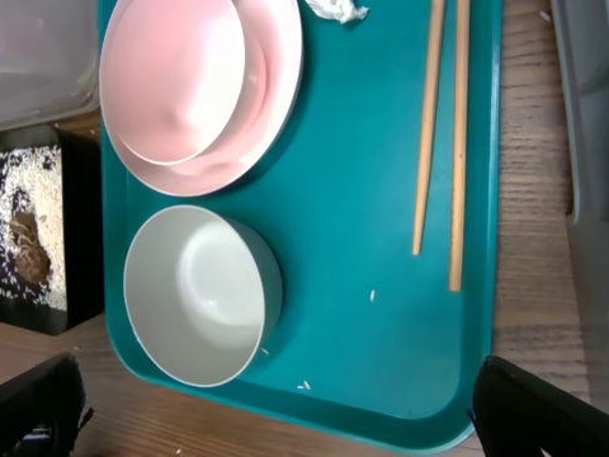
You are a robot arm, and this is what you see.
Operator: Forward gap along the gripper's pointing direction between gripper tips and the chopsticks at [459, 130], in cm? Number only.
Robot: 15.5
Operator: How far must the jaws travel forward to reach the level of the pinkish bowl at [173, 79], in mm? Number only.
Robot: 263
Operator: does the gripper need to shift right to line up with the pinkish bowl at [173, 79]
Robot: no
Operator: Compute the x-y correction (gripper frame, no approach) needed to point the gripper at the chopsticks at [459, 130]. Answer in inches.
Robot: right by 3.9, then up by 1.0
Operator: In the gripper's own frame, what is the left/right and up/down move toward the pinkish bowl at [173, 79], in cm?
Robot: left by 8.2, then up by 4.3
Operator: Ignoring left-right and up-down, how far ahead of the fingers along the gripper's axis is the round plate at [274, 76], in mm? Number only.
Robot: 211
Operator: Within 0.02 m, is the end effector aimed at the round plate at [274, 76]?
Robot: no
